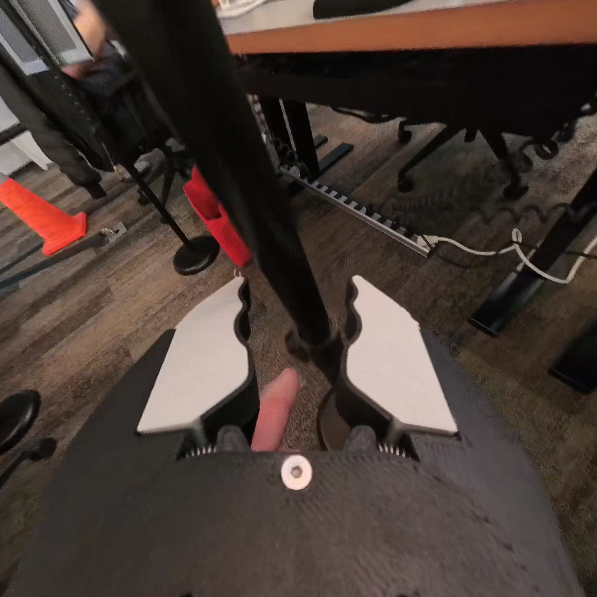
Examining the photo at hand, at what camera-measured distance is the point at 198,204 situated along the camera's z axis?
3.670 ft

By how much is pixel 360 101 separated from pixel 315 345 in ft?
1.602

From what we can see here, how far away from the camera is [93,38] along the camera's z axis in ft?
2.808

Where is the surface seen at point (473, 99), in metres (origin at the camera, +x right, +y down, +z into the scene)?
(0.228, -0.259, 0.326)

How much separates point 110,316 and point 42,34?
38.30 inches

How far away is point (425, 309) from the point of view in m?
0.793

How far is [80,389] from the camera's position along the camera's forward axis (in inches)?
39.41

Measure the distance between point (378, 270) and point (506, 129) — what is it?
23.86 inches

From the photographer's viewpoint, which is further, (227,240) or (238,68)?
(227,240)

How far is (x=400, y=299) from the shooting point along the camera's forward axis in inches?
32.85

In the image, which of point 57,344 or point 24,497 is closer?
point 24,497

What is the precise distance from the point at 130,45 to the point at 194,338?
0.076 metres

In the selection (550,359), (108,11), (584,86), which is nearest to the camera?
(108,11)

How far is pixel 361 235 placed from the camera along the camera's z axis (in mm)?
1037

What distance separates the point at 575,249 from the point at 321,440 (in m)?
0.946

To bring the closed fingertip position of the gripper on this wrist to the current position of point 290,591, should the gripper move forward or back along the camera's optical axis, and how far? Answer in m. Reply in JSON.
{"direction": "back", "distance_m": 0.107}

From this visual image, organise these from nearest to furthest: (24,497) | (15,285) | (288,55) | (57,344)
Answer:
(288,55), (24,497), (57,344), (15,285)

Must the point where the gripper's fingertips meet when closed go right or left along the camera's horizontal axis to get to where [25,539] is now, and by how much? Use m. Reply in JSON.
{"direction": "left", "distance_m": 0.817}

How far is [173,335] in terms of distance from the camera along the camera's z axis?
87mm

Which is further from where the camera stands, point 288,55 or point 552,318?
point 552,318

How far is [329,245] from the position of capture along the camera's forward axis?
1055mm

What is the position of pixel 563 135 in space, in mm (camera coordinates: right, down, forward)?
(1055, -649, 997)

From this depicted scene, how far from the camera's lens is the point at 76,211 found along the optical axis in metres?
1.985

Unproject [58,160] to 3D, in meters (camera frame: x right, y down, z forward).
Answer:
(-0.957, -0.550, 0.998)

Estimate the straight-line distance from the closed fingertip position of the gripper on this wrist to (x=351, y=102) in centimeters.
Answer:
49.7

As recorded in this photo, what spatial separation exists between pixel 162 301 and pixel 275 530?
1.268 m

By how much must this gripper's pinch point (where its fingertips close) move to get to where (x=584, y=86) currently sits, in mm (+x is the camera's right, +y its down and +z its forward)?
(295, -208, 115)
